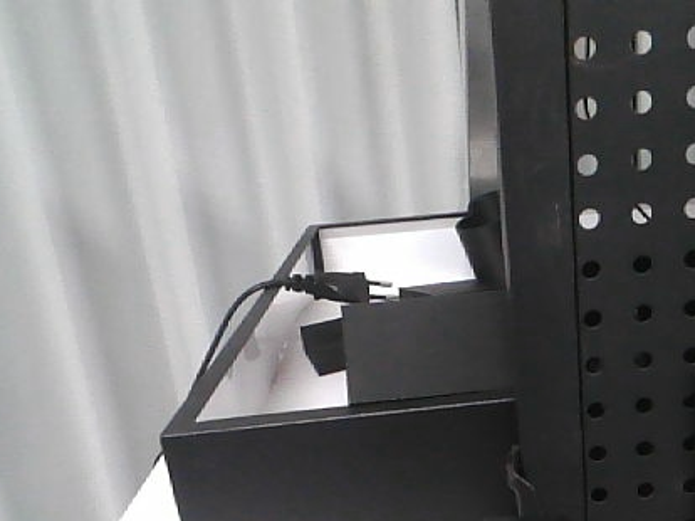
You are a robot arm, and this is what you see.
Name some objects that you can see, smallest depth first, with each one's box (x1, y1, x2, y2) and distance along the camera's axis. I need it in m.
1. small black box: [344, 291, 514, 403]; 0.320 m
2. black cable: [193, 272, 391, 387]; 0.504 m

